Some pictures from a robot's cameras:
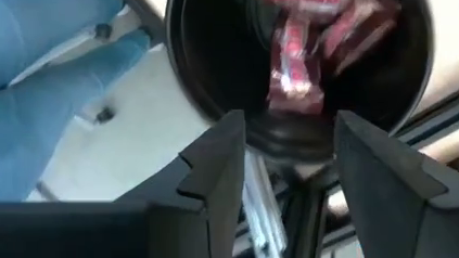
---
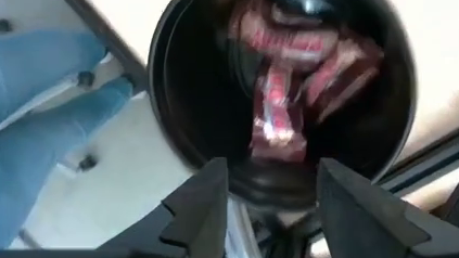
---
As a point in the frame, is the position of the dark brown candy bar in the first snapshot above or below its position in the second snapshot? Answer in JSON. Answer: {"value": "above"}
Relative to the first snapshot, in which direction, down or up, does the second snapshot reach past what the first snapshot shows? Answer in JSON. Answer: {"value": "up"}
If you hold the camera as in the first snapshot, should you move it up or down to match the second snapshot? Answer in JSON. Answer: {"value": "up"}
